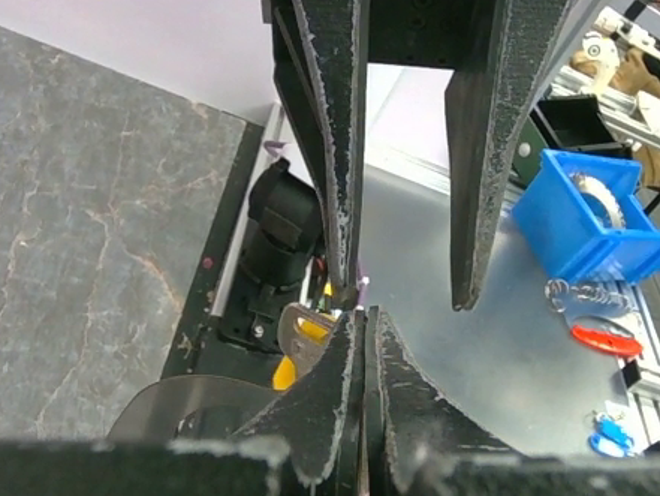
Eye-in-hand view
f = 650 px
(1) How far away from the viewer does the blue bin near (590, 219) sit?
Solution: ~79.4 centimeters
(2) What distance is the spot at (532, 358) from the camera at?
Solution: ~74.5 centimeters
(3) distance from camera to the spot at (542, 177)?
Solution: ~86.6 centimeters
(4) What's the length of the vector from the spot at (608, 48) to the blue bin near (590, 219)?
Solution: ~66.8 centimeters
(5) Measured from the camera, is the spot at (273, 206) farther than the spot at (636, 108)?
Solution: no
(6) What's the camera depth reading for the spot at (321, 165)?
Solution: ~17.2 centimeters
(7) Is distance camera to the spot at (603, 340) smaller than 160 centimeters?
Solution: yes
